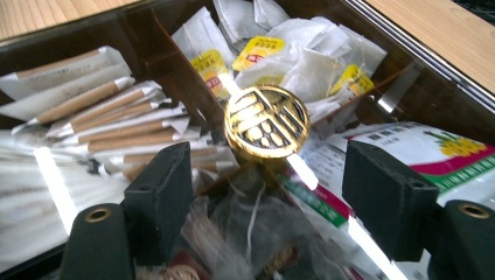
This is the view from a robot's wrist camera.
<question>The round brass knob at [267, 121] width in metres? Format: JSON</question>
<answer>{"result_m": 0.033}</answer>
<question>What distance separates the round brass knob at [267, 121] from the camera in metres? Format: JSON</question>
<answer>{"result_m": 0.096}</answer>
